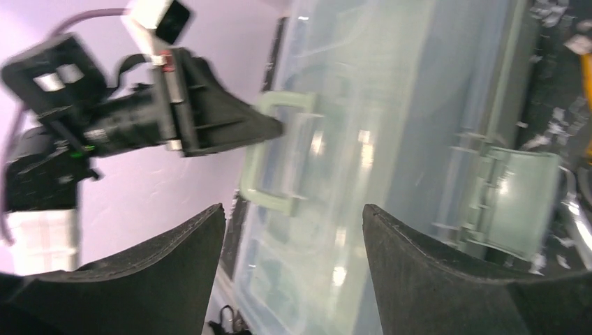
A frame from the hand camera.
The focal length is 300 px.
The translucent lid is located 198 millimetres from the end effector's fingertips.
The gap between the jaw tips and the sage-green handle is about 176 millimetres.
